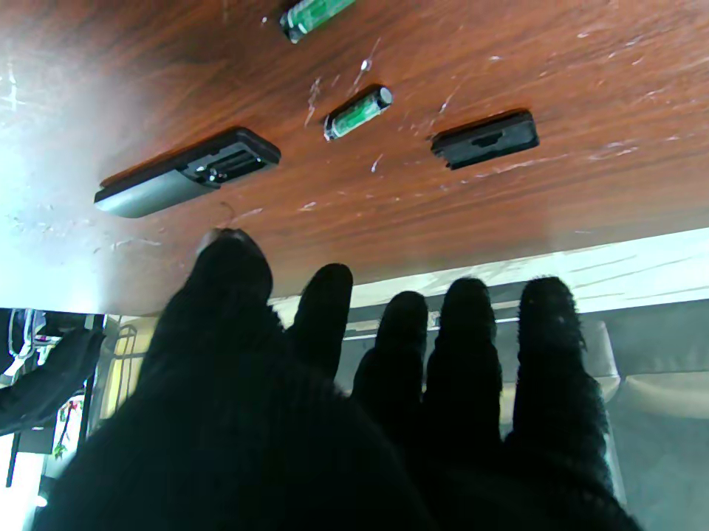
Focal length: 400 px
How far does the camera sit from the spot at pixel (585, 32)? Measure in cm. Tell me briefly.
The spot at pixel (585, 32) sits about 16.7 centimeters away.
How far from the camera would you say the spot at pixel (631, 431) is? Measure in cm. Tell me briefly.
I'd say 48.2 centimeters.
depth from camera for the spot at pixel (439, 114)
Measure in cm. Tell me briefly.
Approximately 21.3 centimeters.
As seen in the photo, which lies farther from the camera: the spot at pixel (100, 242) or the spot at pixel (326, 190)? Tell me briefly.
The spot at pixel (100, 242), by depth.
What's the range from the camera to the spot at pixel (388, 270)? Measure in cm. Tell me briefly.
Approximately 48.0 centimeters.
Depth of the spot at pixel (382, 175) from the viewer? Measure in cm. Tell me briefly.
It's about 27.0 centimeters away.
What is the direct line distance between the spot at pixel (382, 175) and the spot at pixel (326, 190)? Measure in cm. Tell me briefly.
That's roughly 4.1 centimeters.
If you measured straight from the spot at pixel (439, 114) to the spot at pixel (100, 242) with a ruler, what would you get? Measure in cm. Tell me briefly.
Somewhere around 30.9 centimeters.
